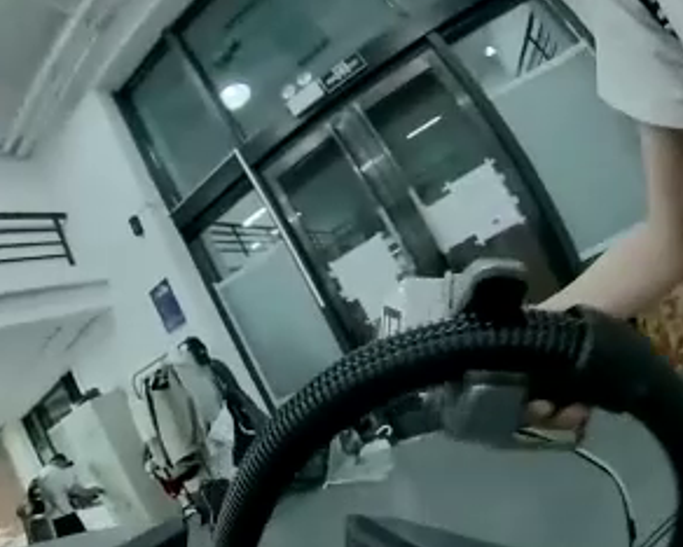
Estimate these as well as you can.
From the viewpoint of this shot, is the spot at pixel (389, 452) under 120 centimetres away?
no
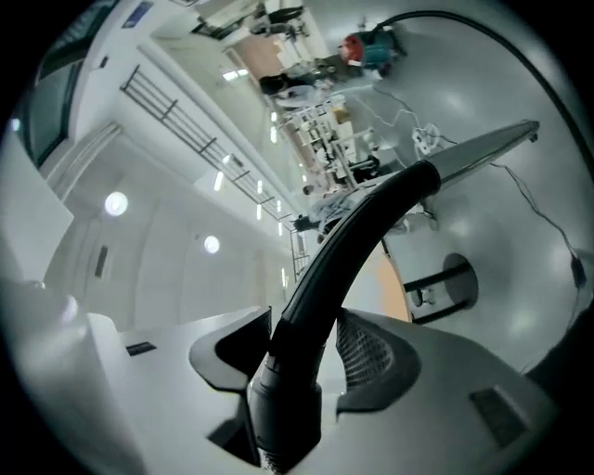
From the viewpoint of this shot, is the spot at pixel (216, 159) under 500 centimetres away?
yes
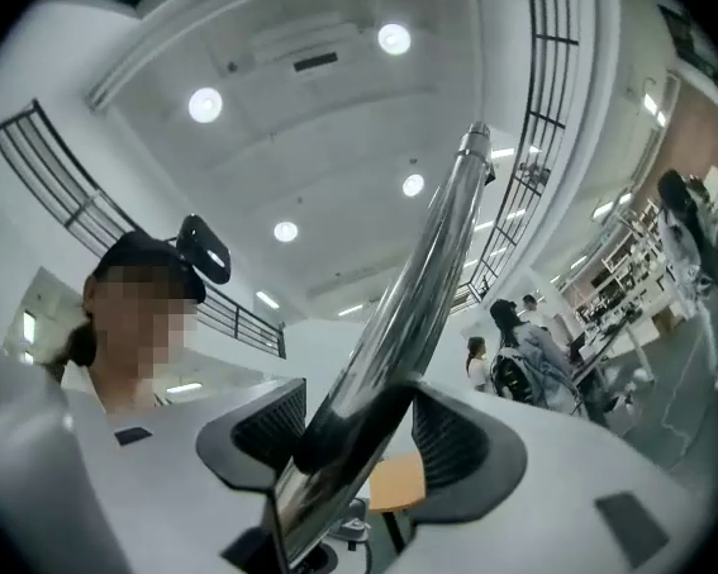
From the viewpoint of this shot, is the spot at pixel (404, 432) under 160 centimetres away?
no
